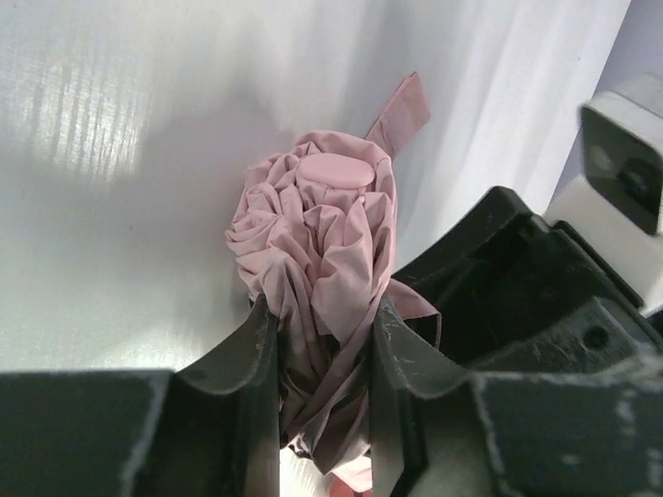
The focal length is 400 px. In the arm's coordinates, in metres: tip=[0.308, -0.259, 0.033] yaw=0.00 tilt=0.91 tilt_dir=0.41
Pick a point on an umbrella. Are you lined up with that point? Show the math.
Umbrella: pixel (321, 228)
Going straight down, the gripper lands at: (274, 264)
Error right in the picture ≈ -0.012 m, after correcting for the viewing angle (in raw pixels, the point is right of the landing spot)
Error up in the picture ≈ 0.036 m
Picture right, in the arm's axes = (cos(yaw), sin(yaw)) = (cos(0.00), sin(0.00)) = (1.000, 0.000)
Picture up, in the arm's axes = (-sin(yaw), cos(yaw)) = (0.000, 1.000)
Move = error right * picture right + error up * picture up = -0.012 * (1.000, 0.000) + 0.036 * (0.000, 1.000) = (-0.012, 0.036) m
Target = tip + move = (0.308, -0.259) + (-0.012, 0.036) = (0.296, -0.223) m
Distance to move = sqrt((-0.012)^2 + 0.036^2) = 0.038 m
Lined up (within 0.02 m)? 0.038 >= 0.02, so no
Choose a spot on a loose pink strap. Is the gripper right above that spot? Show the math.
Loose pink strap: pixel (400, 108)
Going straight down, the gripper lands at: (274, 264)
Error right in the picture ≈ 0.087 m
Error up in the picture ≈ 0.046 m
Picture right, in the arm's axes = (cos(yaw), sin(yaw)) = (cos(0.00), sin(0.00)) = (1.000, 0.000)
Picture up, in the arm's axes = (-sin(yaw), cos(yaw)) = (0.000, 1.000)
Move = error right * picture right + error up * picture up = 0.087 * (1.000, 0.000) + 0.046 * (0.000, 1.000) = (0.087, 0.046) m
Target = tip + move = (0.308, -0.259) + (0.087, 0.046) = (0.395, -0.213) m
Distance to move = sqrt(0.087^2 + 0.046^2) = 0.098 m
Lined up (within 0.02 m)? 0.098 >= 0.02, so no
